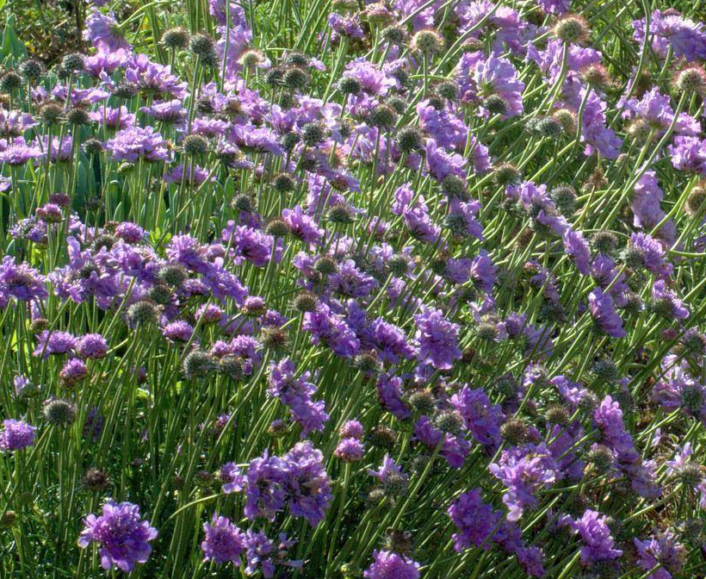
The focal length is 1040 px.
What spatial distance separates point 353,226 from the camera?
8.33 ft

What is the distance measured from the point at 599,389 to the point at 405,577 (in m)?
0.83

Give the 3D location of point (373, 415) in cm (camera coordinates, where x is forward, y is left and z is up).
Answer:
(228, -4, -28)

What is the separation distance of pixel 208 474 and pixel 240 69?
1.77m

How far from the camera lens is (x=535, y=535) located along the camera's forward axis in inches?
94.2

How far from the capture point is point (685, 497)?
264 centimetres

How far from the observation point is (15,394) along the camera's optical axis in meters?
2.14

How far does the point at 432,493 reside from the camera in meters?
2.18

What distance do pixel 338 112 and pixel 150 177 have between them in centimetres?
51

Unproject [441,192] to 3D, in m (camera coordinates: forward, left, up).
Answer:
(2.39, -0.20, 0.22)

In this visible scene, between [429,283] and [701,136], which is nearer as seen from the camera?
[429,283]

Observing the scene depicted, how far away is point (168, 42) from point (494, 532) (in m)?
1.36

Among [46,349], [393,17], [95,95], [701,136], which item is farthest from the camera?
[701,136]

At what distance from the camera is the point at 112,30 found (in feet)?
9.80

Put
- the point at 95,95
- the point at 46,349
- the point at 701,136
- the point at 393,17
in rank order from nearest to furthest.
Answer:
the point at 46,349, the point at 95,95, the point at 393,17, the point at 701,136

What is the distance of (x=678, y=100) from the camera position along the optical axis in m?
4.07

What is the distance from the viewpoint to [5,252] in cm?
264

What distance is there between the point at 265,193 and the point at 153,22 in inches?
58.7

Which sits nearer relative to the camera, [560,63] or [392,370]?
[392,370]

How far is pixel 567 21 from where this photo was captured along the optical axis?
254 cm

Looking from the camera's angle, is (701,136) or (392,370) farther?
(701,136)

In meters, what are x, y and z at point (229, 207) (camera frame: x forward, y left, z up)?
(2.96, 0.35, 0.24)

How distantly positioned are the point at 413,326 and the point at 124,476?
0.71 m
